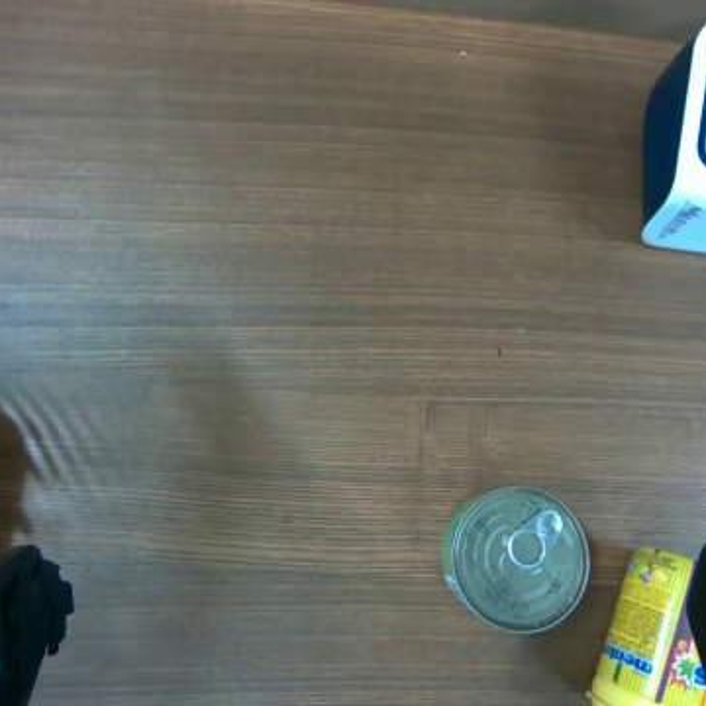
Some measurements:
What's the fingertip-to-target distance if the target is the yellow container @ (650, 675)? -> 28.6 cm.
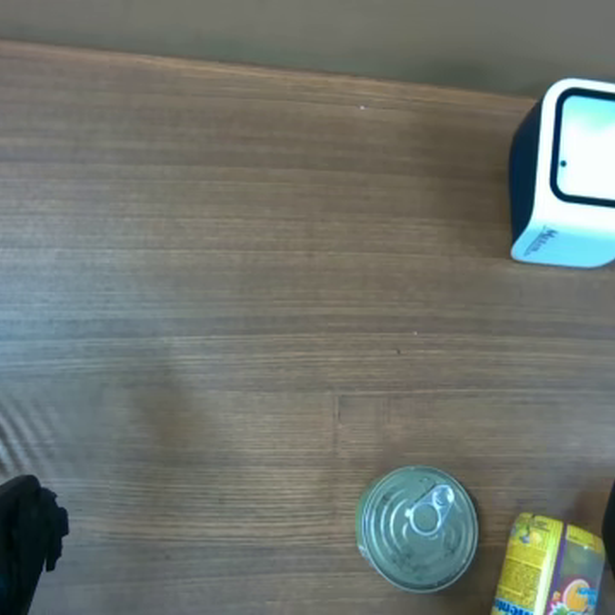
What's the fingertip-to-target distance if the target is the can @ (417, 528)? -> 28.1 cm.
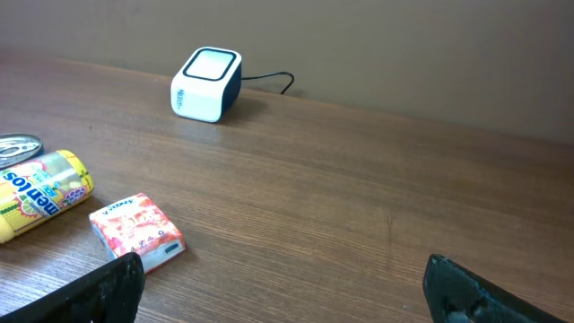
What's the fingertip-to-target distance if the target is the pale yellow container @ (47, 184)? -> 27.8 cm.
